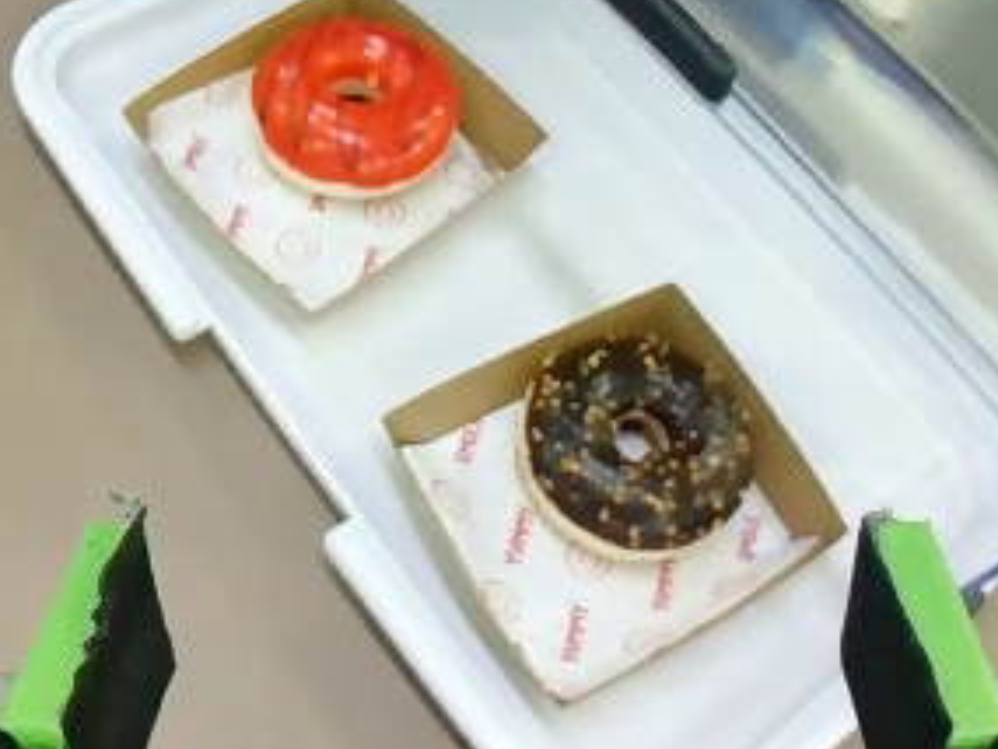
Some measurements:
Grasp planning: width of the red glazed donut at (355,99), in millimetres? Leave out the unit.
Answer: 89
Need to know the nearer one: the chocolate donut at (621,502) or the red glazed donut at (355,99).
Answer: chocolate donut
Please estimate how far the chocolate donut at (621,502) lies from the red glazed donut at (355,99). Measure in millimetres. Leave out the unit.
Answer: 211
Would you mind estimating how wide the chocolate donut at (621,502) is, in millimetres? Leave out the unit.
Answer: 90
